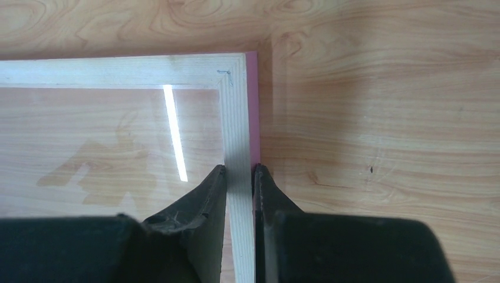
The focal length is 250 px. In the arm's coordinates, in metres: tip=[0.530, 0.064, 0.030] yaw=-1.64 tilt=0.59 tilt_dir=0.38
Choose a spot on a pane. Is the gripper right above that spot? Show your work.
Pane: at (94, 161)
Spot straight below the gripper: (237, 170)
Gap right in the image ≈ -0.125 m
Gap up in the image ≈ -0.015 m, after correcting for the viewing angle (in raw pixels, the point is above the landing spot)
Image right, in the arm's axes = (cos(yaw), sin(yaw)) = (cos(-1.64), sin(-1.64)) = (-0.069, -0.998)
Image up, in the arm's axes = (-sin(yaw), cos(yaw)) = (0.998, -0.069)
Move = gap right · image right + gap up · image up = -0.125 · (-0.069, -0.998) + (-0.015) · (0.998, -0.069) = (-0.006, 0.126) m
Goal = tip + move = (0.530, 0.064) + (-0.006, 0.126) = (0.524, 0.190) m
Length of the move = √((-0.006)² + 0.126²) = 0.126 m
Lined up (within 0.02 m)? 0.126 ≥ 0.02, so no
